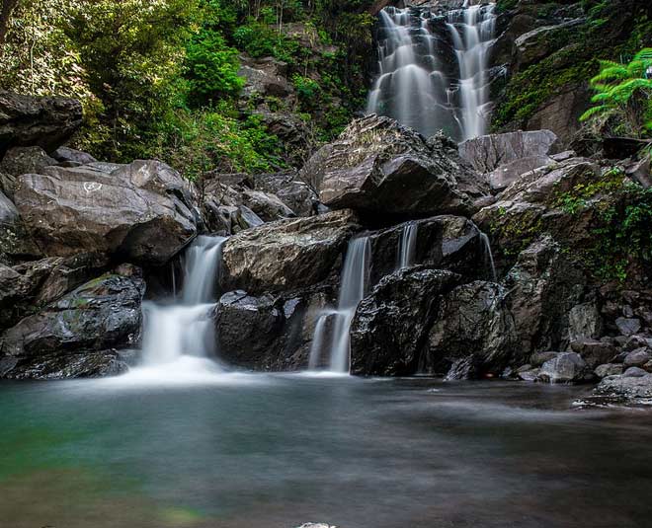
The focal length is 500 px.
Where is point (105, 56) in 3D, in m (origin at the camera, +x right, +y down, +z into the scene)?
(-6.29, -5.91, 14.37)

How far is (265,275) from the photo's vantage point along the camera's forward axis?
35.1ft

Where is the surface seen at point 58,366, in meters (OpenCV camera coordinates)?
(-4.53, 1.74, 8.54)

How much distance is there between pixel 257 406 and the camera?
20.9 ft

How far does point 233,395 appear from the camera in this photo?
23.3 feet

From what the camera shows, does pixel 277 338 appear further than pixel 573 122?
No

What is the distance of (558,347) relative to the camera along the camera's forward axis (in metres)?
9.03

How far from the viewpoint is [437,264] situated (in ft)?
33.1

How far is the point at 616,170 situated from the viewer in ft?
32.2

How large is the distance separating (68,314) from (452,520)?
8.29 metres

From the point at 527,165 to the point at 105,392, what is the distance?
11.8 metres

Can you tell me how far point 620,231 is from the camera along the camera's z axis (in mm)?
9570

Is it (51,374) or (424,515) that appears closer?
(424,515)

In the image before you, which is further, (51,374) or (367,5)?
(367,5)

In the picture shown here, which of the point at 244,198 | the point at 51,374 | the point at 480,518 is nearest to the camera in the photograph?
the point at 480,518

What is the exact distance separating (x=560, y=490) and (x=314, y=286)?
25.7ft

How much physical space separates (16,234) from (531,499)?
32.6ft

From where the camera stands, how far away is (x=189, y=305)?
1126 centimetres

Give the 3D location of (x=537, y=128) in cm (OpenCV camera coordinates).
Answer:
(804, -513, 1912)

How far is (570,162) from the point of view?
10641mm

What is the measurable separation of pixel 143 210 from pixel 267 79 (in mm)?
17820

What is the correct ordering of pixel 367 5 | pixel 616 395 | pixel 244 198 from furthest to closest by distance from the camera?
1. pixel 367 5
2. pixel 244 198
3. pixel 616 395

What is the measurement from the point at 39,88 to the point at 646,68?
45.8 ft
